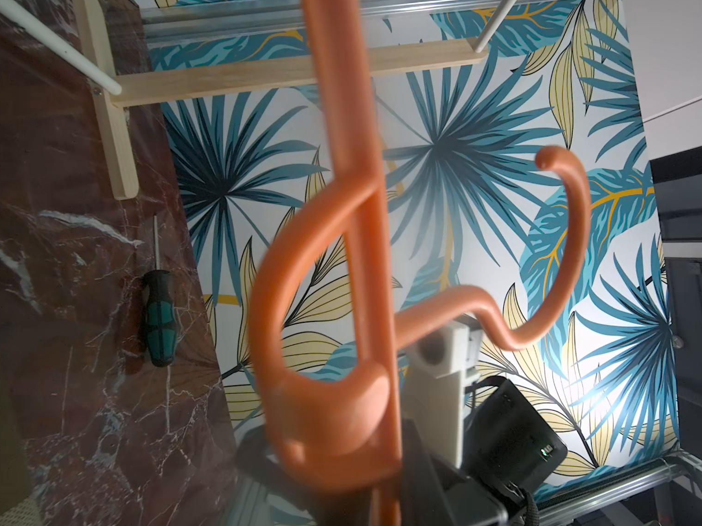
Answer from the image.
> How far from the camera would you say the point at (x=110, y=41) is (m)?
Around 0.409 m.
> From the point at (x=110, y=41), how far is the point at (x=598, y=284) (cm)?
Best guess: 91.0 cm.
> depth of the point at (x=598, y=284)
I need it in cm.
Close to 62.1 cm.
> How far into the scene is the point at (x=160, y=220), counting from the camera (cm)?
I'd estimate 44.8 cm.
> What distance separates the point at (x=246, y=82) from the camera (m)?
Somewhere near 0.376 m.
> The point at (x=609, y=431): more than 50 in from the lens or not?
no
